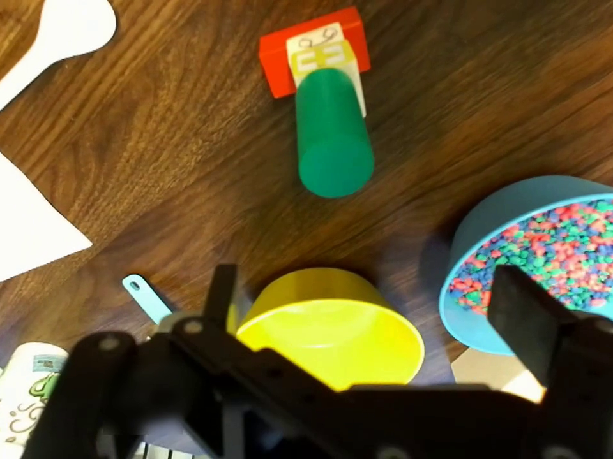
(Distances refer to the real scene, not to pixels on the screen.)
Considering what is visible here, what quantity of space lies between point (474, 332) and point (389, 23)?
0.265m

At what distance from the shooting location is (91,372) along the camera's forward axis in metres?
0.094

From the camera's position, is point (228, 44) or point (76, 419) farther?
point (228, 44)

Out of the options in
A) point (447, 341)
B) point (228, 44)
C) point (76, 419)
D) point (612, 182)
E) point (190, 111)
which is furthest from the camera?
point (447, 341)

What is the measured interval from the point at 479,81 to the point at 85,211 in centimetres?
30.9

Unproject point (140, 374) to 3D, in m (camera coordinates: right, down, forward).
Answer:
(-0.039, 0.034, 0.106)

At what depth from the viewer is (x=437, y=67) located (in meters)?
0.310

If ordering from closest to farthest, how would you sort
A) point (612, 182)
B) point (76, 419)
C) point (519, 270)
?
point (76, 419), point (519, 270), point (612, 182)

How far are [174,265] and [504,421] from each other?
36.3 cm

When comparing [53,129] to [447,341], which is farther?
[447,341]

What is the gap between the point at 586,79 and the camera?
32.3 centimetres

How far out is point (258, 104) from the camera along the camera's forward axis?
31.8 cm

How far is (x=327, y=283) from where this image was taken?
0.388 metres

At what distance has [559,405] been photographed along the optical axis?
0.085 m

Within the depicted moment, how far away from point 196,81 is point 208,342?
23.7cm

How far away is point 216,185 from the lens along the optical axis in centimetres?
36.0

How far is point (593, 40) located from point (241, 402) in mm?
326

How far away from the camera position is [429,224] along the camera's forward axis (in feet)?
1.319

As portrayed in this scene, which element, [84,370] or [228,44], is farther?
[228,44]

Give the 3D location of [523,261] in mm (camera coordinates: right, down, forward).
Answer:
(173, 26, 389)

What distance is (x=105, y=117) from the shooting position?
0.315m

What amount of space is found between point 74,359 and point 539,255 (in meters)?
0.371

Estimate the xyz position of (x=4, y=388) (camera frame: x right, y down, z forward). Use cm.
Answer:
(-29.3, 15.5, 43.5)
